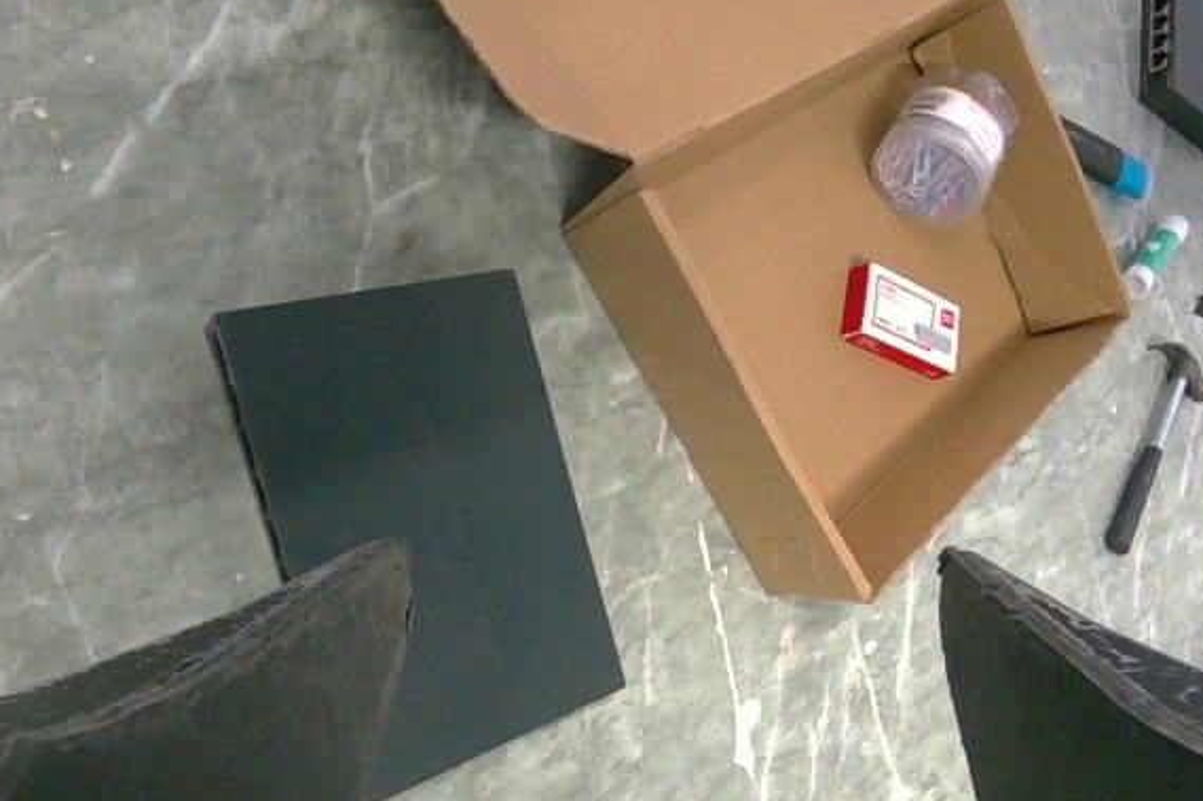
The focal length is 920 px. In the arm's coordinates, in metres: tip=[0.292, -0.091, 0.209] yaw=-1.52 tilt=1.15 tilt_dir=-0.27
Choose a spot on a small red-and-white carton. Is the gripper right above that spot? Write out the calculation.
Small red-and-white carton: pixel (899, 320)
Where the gripper would land: (349, 582)
Error right in the picture: about 0.248 m
Error up in the picture: about 0.136 m
Picture right, in the arm's axes = (cos(yaw), sin(yaw)) = (cos(-1.52), sin(-1.52)) = (0.051, -0.999)
Picture up, in the arm's axes = (-sin(yaw), cos(yaw)) = (0.999, 0.051)
Move = error right * picture right + error up * picture up = 0.248 * (0.051, -0.999) + 0.136 * (0.999, 0.051) = (0.149, -0.241) m
New position = tip + move = (0.292, -0.091) + (0.149, -0.241) = (0.441, -0.332) m
Length of the move = sqrt(0.149^2 + (-0.241)^2) = 0.283 m
Lined up (within 0.02 m)? 0.283 >= 0.02, so no
